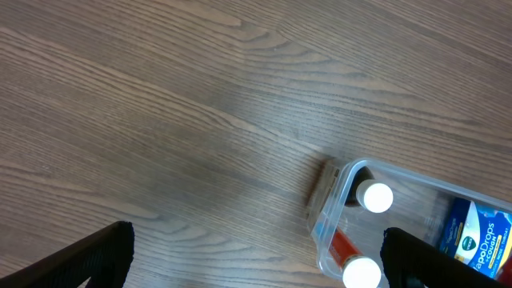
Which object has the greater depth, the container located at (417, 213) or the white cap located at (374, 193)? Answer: The container
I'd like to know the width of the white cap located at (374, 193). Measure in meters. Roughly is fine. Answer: 0.03 m
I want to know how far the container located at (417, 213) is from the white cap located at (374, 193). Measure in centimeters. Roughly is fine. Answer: 19 cm
